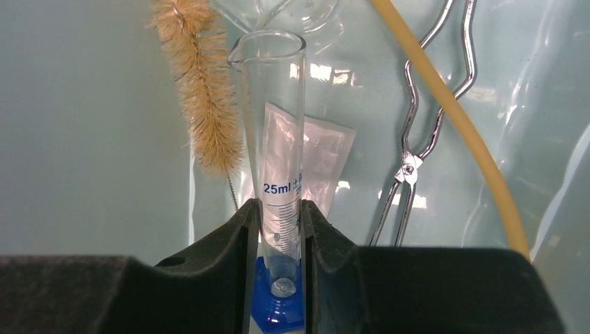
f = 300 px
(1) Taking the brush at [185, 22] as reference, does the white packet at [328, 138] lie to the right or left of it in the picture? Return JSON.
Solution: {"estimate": "right"}
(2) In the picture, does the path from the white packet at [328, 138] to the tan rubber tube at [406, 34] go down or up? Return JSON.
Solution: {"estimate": "up"}
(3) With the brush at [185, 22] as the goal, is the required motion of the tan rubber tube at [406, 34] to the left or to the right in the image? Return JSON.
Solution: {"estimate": "left"}
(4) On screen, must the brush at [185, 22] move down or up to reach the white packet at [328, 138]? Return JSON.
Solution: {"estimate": "down"}
